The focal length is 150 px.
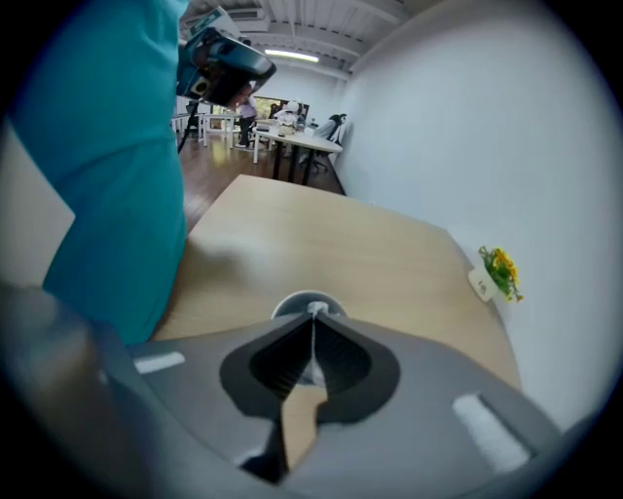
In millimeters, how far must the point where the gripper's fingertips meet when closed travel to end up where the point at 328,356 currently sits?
36

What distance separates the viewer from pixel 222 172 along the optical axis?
199.5 centimetres

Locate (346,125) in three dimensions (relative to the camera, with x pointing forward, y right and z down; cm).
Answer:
(232.6, 64.4, -232.1)

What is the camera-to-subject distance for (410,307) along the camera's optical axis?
254 mm

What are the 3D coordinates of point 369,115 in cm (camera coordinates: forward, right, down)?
(151.7, 76.6, -175.5)

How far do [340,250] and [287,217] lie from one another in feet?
0.487

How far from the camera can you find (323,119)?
327.7 centimetres

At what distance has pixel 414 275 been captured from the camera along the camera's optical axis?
322 mm

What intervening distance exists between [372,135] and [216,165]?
2521 mm

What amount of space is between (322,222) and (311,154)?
1715 millimetres

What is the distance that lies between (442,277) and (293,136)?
1468 mm

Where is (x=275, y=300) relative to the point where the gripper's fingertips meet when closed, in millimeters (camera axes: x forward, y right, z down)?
(104, -49, 31)

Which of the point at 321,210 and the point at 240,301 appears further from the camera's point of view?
the point at 321,210

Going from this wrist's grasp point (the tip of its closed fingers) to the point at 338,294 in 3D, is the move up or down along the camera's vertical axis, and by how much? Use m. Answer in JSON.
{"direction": "down", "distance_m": 0.032}

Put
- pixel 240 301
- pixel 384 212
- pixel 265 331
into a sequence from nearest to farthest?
pixel 265 331
pixel 240 301
pixel 384 212

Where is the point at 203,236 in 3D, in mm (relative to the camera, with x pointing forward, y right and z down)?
(249, -214, -18)

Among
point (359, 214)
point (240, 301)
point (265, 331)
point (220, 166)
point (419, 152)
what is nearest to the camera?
point (265, 331)

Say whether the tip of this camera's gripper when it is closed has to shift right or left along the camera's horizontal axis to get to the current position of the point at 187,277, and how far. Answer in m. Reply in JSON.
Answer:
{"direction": "left", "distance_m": 0.194}

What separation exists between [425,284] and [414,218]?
1.248 feet

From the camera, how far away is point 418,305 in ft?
0.853

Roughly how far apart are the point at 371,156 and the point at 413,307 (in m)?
1.760

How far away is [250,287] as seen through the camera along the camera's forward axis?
212 millimetres

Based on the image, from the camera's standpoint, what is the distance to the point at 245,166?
2.301 metres

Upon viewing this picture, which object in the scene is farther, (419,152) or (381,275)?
(419,152)

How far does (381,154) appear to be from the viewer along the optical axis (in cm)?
130.0

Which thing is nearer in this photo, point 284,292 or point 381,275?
point 284,292

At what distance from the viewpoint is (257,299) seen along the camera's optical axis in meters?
0.203
